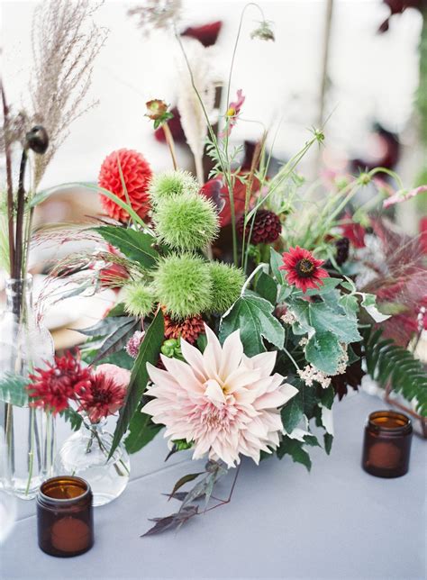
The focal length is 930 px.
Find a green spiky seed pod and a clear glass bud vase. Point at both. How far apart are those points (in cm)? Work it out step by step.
Green spiky seed pod: at (186, 222), depth ~ 96.7 cm
Clear glass bud vase: at (95, 461), depth ~ 101.6 cm
Gap across the image ~ 27.6 cm
Depth gap = 101.6 - 96.7 = 4.9 cm
Total distance = sqrt(gap across the image**2 + depth gap**2) = sqrt(27.6**2 + 4.9**2) = 28.0 cm
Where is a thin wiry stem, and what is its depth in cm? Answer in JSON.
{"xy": [216, 149], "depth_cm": 98.7}
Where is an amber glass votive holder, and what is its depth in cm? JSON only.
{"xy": [65, 516], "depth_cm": 91.8}
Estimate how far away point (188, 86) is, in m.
1.06
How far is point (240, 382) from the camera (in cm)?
95.1
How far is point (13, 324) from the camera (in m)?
0.96
